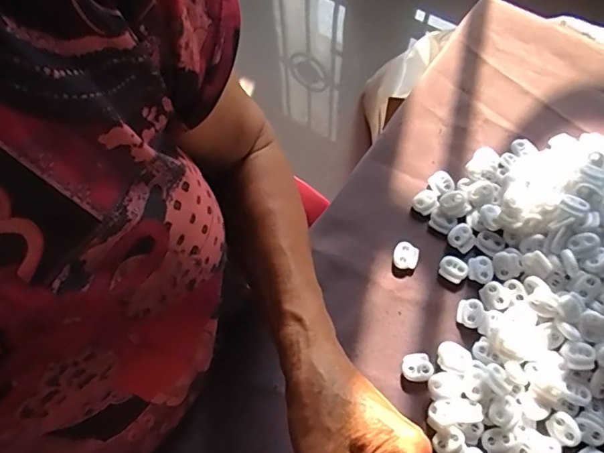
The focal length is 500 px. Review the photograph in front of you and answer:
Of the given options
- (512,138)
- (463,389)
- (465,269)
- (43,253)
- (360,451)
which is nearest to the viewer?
(43,253)

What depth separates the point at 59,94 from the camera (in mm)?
195

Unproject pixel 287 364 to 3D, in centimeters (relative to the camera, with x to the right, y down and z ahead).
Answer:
(-0.8, 7.6, 27.6)

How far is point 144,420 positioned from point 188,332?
7.2 cm

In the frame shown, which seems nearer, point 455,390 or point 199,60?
point 199,60

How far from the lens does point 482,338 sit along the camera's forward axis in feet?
1.237

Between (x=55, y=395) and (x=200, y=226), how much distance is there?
0.108 metres

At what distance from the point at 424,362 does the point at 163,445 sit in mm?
198

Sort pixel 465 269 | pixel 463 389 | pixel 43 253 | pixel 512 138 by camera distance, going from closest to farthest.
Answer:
pixel 43 253 < pixel 463 389 < pixel 465 269 < pixel 512 138

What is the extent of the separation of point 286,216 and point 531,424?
0.223 meters

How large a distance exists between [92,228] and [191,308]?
8.3 centimetres

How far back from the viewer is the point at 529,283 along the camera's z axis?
0.385 meters

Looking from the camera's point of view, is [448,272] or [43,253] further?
[448,272]

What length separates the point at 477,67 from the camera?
49.1 centimetres

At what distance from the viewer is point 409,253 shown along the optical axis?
40.6 cm

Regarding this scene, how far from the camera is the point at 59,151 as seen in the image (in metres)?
0.203

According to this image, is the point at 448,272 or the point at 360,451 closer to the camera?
the point at 360,451

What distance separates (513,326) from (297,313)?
185 millimetres

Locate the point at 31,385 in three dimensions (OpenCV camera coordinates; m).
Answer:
(-0.123, 0.072, 0.229)

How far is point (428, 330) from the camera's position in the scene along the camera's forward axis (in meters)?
0.386

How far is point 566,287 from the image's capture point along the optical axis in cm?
38.0

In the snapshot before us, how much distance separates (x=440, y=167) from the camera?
1.459ft

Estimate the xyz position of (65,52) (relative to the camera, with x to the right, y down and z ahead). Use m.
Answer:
(-0.093, -0.069, 0.199)
